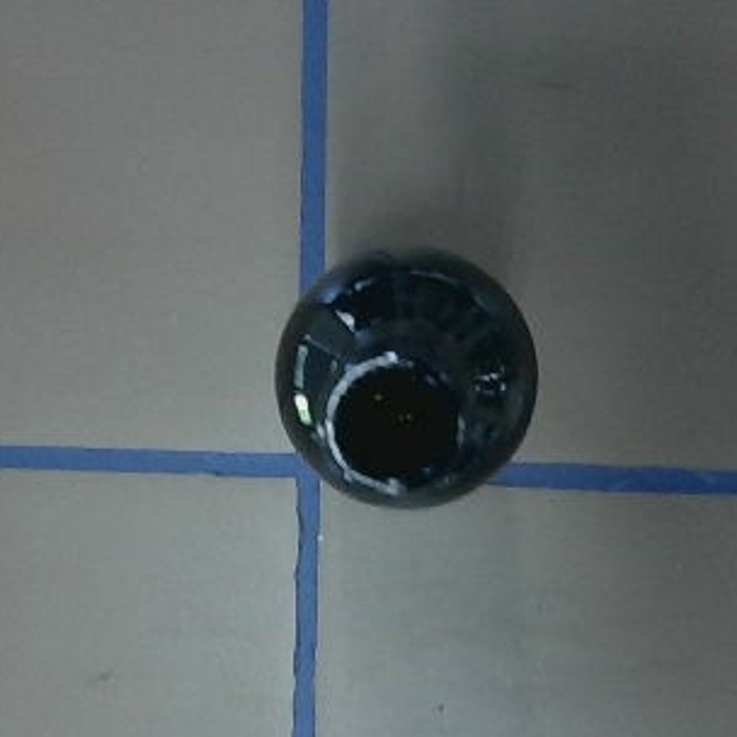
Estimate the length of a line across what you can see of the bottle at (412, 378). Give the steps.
True span ≈ 7.1 cm
Edge pixels: (277, 378), (536, 378)
Span in the image = 536 − 277 = 259 px
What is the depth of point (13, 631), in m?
0.47
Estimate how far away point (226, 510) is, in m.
0.46
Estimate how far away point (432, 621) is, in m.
0.46
